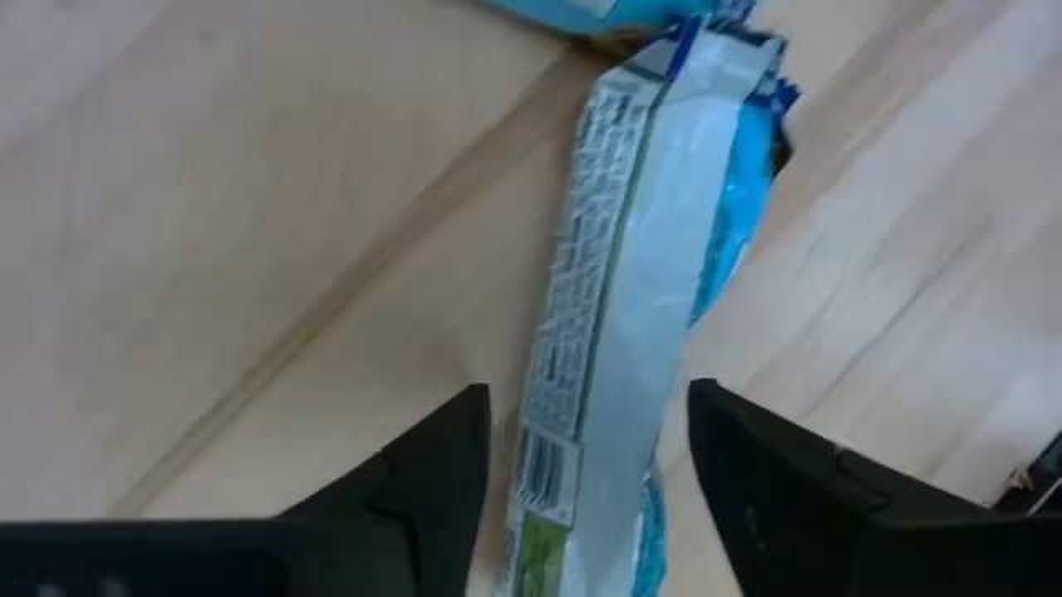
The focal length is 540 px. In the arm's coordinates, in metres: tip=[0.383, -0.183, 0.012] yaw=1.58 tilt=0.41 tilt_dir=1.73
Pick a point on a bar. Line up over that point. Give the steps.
Bar: at (639, 315)
Spot straight below the gripper: (585, 397)
Error right in the picture ≈ 0.004 m
Error up in the picture ≈ 0.020 m
Picture right, in the arm's axes = (cos(yaw), sin(yaw)) = (cos(1.58), sin(1.58)) = (-0.009, 1.000)
Picture up, in the arm's axes = (-sin(yaw), cos(yaw)) = (-1.000, -0.009)
Move = error right · picture right + error up · picture up = 0.004 · (-0.009, 1.000) + 0.020 · (-1.000, -0.009) = (-0.020, 0.004) m
Goal = tip + move = (0.383, -0.183) + (-0.020, 0.004) = (0.363, -0.179) m
Length of the move = √((-0.020)² + 0.004²) = 0.02040 m
Lined up before moving (within 0.02 m)? 0.02040 ≥ 0.02, so no
